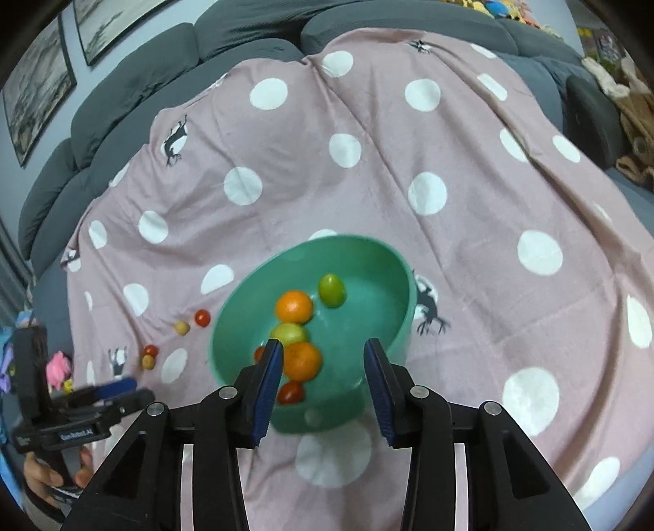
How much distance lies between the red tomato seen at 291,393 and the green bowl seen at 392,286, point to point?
15 centimetres

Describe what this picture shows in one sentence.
A black robot gripper reaches toward a green bowl of small round red, orange and green fruits on a dotted pink cloth draped over a sofa, with a few more small fruits lying beside the bowl.

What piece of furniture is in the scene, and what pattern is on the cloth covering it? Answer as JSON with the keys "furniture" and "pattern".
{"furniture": "sofa", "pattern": "white polka dots"}

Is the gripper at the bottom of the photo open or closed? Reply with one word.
Open

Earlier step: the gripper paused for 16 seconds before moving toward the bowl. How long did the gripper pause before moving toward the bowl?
16 seconds

